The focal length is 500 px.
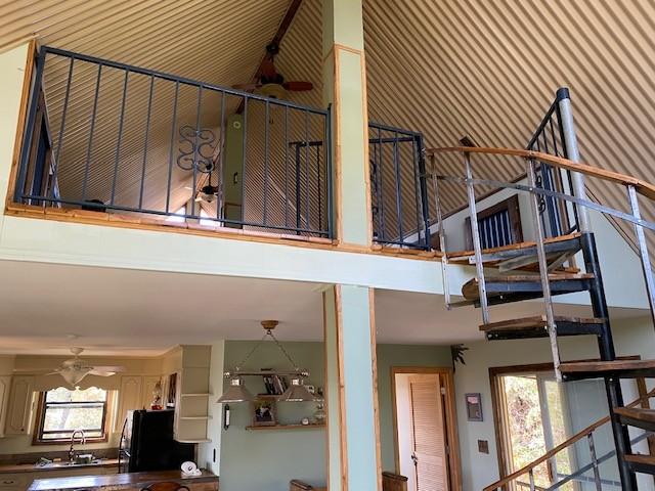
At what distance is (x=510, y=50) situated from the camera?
4.24 m

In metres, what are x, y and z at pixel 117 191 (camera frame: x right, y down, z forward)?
(-3.04, -0.78, 7.24)

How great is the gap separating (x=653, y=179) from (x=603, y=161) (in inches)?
16.0

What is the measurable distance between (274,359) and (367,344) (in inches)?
133

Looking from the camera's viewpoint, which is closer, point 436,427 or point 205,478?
point 205,478

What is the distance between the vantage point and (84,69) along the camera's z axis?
3.96 meters

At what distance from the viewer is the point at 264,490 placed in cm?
576

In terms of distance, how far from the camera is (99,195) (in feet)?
23.0

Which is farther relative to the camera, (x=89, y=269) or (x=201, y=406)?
(x=201, y=406)

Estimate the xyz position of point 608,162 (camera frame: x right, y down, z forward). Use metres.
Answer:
(2.38, -0.71, 4.25)

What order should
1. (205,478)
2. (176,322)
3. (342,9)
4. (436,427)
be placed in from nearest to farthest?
1. (342,9)
2. (176,322)
3. (205,478)
4. (436,427)

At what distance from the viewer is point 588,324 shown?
8.89 ft

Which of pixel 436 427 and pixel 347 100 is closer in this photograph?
pixel 347 100

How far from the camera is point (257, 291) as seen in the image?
331 centimetres

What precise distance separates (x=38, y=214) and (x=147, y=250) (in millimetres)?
563

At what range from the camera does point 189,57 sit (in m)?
4.93

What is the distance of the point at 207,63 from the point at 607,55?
12.5ft

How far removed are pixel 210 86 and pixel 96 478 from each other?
16.6 feet

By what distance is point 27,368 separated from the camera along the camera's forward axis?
8719mm

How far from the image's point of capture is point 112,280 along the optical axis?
293 centimetres

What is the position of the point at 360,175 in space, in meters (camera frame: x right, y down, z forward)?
(0.23, -0.48, 3.46)

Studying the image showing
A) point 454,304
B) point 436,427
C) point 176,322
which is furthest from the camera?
point 436,427

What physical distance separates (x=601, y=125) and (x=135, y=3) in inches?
146
